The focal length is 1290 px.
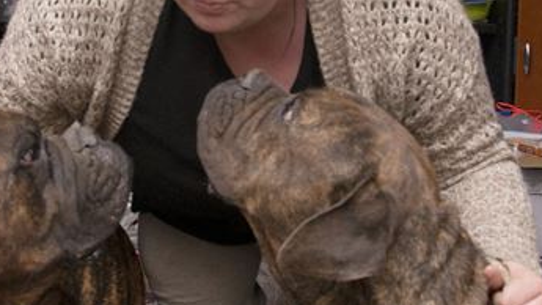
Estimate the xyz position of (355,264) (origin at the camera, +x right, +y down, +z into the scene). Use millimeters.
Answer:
(126, 167, 1924)

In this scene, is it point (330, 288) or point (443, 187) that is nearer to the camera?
point (330, 288)

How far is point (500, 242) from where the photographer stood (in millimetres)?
2397

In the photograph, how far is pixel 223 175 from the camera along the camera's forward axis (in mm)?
2162

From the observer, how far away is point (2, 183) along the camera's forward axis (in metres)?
2.09

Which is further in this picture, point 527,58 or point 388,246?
point 527,58

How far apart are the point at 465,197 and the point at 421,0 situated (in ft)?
1.31

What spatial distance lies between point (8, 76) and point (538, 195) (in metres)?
2.48

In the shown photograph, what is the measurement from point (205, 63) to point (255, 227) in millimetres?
624

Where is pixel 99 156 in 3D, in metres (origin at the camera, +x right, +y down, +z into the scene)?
(-0.31, 0.01, 2.30)

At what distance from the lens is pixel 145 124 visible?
9.05 ft

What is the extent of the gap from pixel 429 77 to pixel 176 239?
827mm

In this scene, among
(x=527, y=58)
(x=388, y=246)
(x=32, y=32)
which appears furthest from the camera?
(x=527, y=58)

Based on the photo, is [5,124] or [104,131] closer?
[5,124]

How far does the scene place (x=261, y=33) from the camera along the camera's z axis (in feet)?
8.81

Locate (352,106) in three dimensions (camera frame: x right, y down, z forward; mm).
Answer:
(136, -78, 2162)

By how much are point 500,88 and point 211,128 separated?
168 inches

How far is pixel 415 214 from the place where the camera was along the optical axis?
6.75 ft

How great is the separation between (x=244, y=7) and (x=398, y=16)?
1.00 ft

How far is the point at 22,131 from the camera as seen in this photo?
86.0 inches

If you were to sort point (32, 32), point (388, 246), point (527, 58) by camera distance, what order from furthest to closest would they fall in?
1. point (527, 58)
2. point (32, 32)
3. point (388, 246)

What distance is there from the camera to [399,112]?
8.39 feet

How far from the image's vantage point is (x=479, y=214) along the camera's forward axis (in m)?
2.49
